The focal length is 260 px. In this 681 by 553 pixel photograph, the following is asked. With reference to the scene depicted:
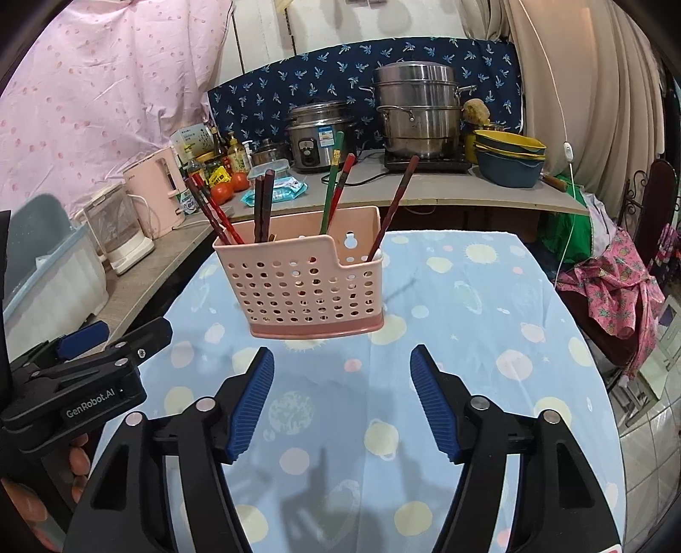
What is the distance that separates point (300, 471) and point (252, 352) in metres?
0.168

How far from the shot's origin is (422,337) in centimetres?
31.0

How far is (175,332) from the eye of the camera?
36.7cm

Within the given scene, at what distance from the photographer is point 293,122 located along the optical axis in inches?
31.28

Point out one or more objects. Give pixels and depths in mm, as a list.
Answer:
- blue cloth [490, 340]: 287 mm

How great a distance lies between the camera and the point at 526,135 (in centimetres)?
74.7

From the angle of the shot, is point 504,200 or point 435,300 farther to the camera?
point 504,200

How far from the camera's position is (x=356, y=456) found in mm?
212

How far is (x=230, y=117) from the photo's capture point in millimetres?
1024

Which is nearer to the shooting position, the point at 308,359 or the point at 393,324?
the point at 308,359

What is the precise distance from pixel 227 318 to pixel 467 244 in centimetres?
44.1

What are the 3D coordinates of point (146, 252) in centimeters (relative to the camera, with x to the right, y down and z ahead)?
(-50.9, -8.7, 54.3)

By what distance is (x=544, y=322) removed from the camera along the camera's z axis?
0.287m

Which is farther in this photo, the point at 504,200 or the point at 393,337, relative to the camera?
the point at 504,200

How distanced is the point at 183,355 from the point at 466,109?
3.383 ft

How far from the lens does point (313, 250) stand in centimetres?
25.9

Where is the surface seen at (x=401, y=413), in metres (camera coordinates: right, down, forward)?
(0.059, 0.129, 0.239)

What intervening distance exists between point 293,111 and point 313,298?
803 mm
